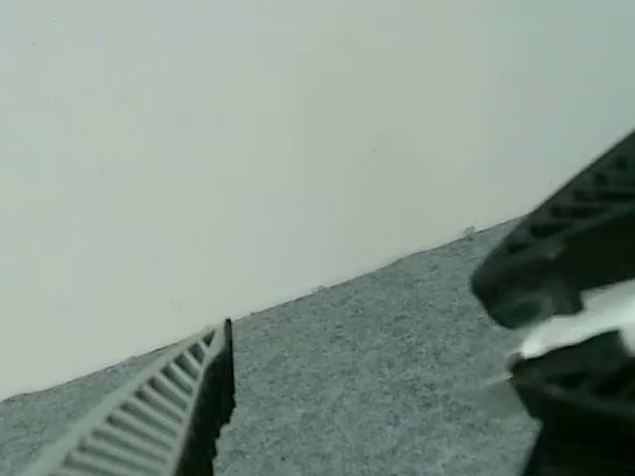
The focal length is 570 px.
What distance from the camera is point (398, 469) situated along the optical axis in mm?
369

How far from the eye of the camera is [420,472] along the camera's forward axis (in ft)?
1.199

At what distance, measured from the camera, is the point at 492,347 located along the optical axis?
471 mm

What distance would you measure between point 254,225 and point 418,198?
0.179 meters

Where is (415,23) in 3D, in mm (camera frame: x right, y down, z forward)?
(89, -196, 527)

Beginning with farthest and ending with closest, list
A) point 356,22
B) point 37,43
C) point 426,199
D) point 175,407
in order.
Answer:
1. point 426,199
2. point 356,22
3. point 37,43
4. point 175,407

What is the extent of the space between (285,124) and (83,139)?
17.4cm

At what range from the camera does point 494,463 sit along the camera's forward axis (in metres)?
0.366

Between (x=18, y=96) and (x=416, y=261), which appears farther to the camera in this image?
(x=416, y=261)

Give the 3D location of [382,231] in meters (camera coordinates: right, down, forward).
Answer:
(0.068, -0.007, 0.605)

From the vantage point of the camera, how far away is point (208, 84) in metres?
0.480

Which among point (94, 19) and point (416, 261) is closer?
point (94, 19)

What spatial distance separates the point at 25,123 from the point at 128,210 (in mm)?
106

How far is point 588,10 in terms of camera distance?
0.591m

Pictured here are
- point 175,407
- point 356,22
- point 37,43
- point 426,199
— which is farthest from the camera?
point 426,199

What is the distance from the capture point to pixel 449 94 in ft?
1.868

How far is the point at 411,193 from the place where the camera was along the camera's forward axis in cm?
59.9

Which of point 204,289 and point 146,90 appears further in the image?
point 204,289

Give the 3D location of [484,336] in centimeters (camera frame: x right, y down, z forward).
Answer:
(13.9, 8.2, 48.6)

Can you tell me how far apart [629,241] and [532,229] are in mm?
17

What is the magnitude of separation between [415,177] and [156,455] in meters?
0.534

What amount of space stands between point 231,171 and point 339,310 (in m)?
0.168

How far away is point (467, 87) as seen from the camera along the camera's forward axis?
57.3 centimetres
